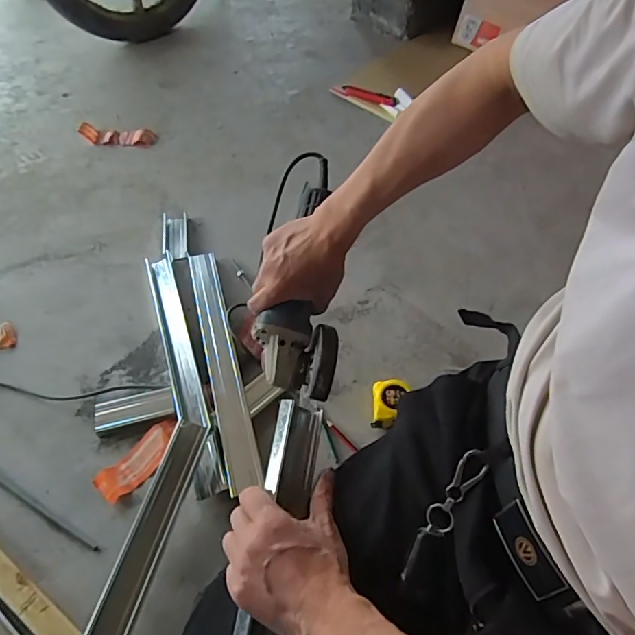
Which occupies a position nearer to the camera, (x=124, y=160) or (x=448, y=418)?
(x=448, y=418)

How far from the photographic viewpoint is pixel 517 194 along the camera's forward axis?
105.2cm

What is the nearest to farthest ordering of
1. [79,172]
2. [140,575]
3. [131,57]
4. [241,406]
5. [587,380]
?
[587,380] < [140,575] < [241,406] < [79,172] < [131,57]

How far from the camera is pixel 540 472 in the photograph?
0.36 m

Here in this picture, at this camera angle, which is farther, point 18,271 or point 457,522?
point 18,271

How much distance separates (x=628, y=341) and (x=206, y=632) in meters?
0.52

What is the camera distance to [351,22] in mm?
1567

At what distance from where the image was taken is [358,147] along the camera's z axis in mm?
1190

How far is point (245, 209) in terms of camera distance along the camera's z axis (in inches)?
41.23

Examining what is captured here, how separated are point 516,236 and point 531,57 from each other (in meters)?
0.72

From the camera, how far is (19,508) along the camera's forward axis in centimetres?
70.6

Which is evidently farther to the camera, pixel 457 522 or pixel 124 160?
pixel 124 160

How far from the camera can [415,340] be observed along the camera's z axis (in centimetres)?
88.1

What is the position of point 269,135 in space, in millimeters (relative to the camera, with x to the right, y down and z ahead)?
(-115, -439, 1193)

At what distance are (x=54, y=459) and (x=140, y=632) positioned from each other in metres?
0.28

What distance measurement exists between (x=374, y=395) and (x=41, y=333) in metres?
0.59

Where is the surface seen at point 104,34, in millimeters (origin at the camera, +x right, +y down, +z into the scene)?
(-594, -789, 1381)

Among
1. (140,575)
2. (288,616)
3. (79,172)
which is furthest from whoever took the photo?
(79,172)

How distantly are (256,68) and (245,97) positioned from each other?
145 millimetres

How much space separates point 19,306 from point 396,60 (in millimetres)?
1194

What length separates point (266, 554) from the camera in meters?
0.42

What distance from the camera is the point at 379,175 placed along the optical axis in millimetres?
515

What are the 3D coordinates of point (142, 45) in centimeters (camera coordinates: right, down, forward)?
(-51.3, -80.0, 145.6)
